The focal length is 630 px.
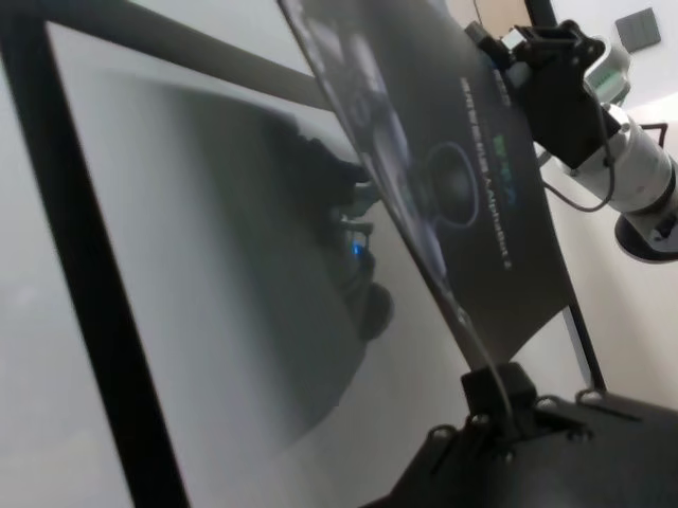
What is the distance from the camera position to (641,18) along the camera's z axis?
146.1cm

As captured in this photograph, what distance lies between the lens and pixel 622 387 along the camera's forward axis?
148.2 cm

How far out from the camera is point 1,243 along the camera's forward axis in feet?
0.49

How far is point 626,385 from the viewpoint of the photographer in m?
1.48

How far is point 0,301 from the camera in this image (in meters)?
0.15

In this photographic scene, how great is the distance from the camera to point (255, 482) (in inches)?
8.27

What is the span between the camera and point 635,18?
1463 millimetres
